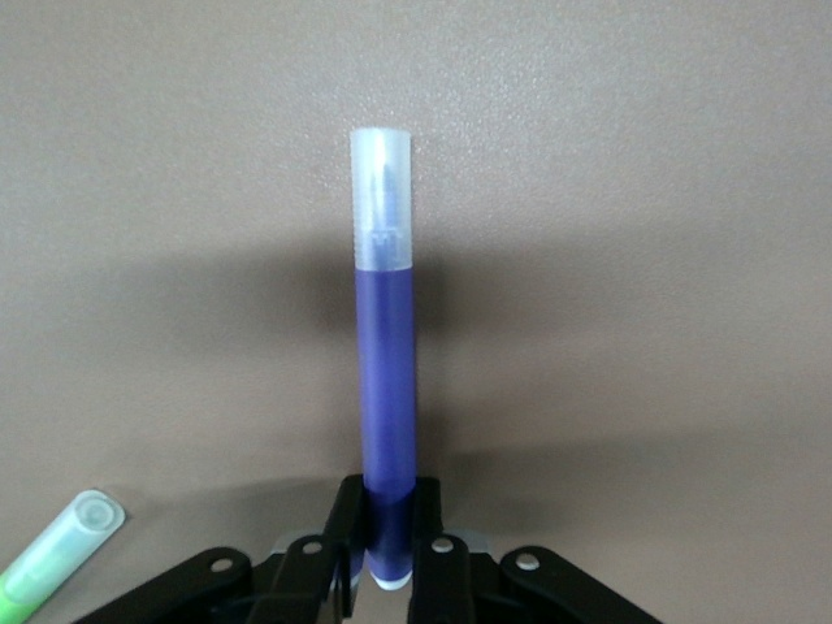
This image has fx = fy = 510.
[request] If I exchange the positions of the light green pen near x=94, y=516 and the purple pen near x=380, y=148, which way does the purple pen near x=380, y=148 travel in this photo, right or left?
[reply] left
[request] Does a rightward nudge carry the light green pen near x=94, y=516 away from the centre or toward the centre of the image?
[reply] toward the centre
